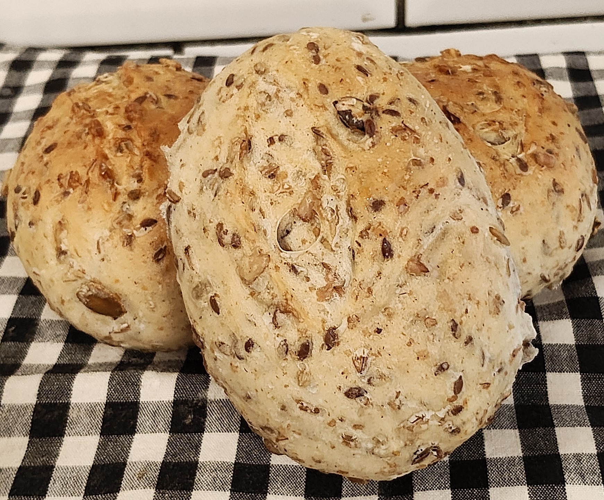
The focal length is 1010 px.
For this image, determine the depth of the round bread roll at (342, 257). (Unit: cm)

26.3 cm

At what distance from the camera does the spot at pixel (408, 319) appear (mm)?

263 mm

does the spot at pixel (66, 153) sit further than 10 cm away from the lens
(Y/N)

Y

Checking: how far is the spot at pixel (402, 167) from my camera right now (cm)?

26.6 cm

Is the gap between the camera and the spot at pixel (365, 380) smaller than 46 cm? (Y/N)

Y

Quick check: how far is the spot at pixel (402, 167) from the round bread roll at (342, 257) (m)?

0.029 m

